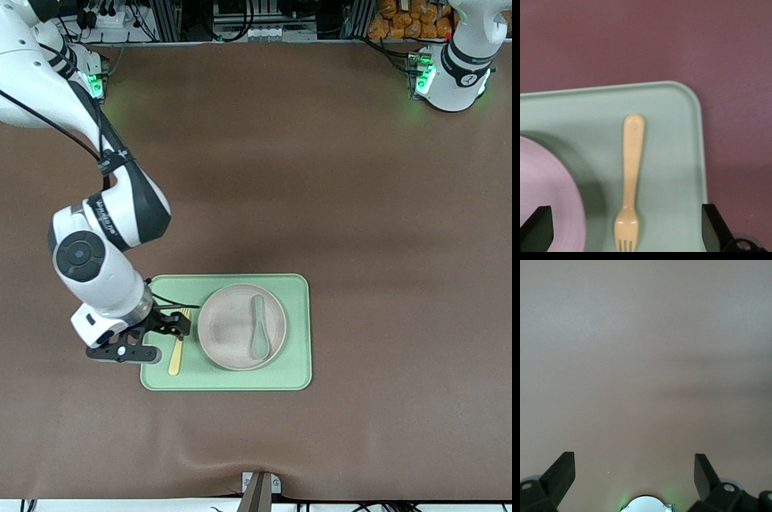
* **the spot at 548,167 distance from viewpoint:** 288mm.
* **distance camera to the fork near 631,178:** 284mm.
* **the tray near 564,106 depth from viewpoint:** 290mm.
* **camera-to-spot at 701,155 distance:** 271mm.
* **range the fork near 631,178 to the tray near 564,106:** 112mm.
* **the plate near 525,188 distance from lens:** 290mm.
* **the spot at 590,45 distance from the plate near 525,188:** 180mm.
* **3D dist the spot at 548,167 to the spot at 585,231:** 84mm.
